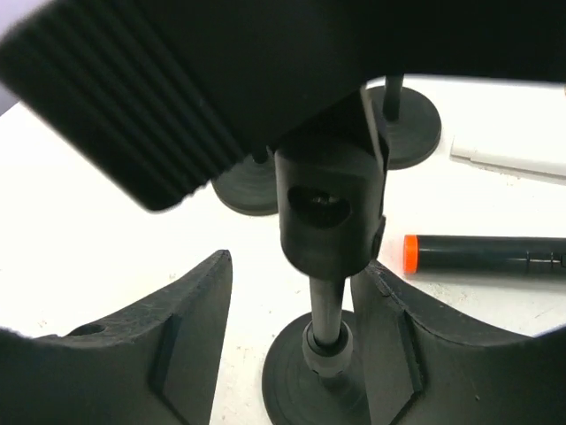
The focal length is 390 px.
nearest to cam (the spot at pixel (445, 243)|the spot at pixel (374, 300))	The spot at pixel (374, 300).
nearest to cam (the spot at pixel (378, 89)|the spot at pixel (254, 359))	The spot at pixel (254, 359).
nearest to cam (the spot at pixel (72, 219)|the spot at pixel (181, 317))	The spot at pixel (181, 317).
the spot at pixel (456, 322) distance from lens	7.8 centimetres.
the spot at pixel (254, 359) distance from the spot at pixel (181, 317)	25.6 centimetres.
